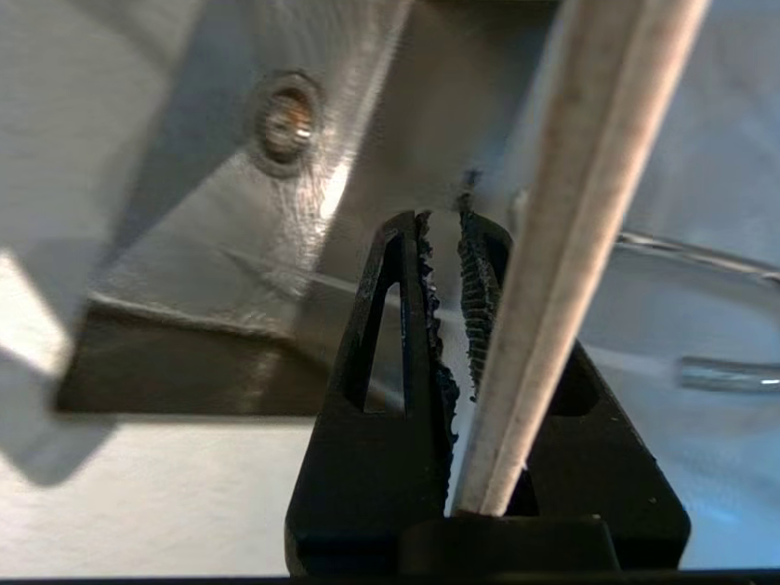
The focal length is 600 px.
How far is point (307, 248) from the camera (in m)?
0.729
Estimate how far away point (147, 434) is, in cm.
35.3
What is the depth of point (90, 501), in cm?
33.3
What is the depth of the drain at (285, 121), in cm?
65.2
